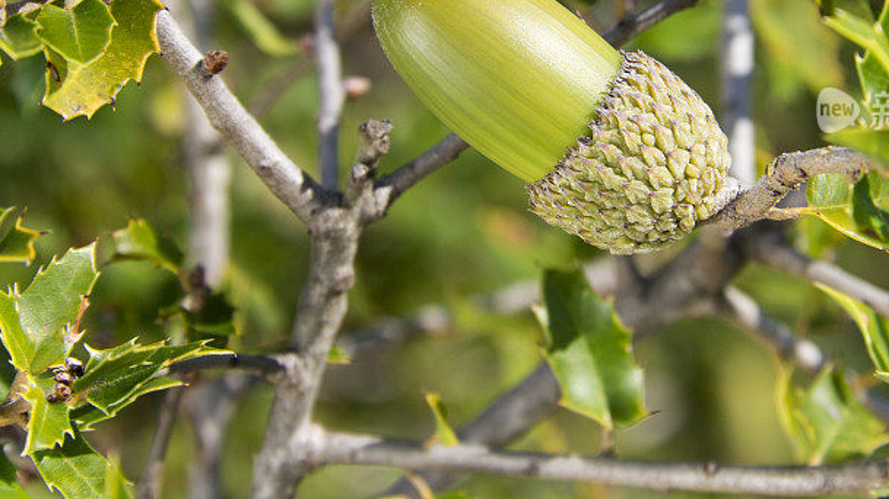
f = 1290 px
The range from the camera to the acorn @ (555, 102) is 9 centimeters.
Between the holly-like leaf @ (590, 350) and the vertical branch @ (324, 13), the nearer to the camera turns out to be the holly-like leaf.
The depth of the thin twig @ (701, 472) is 10 centimeters.
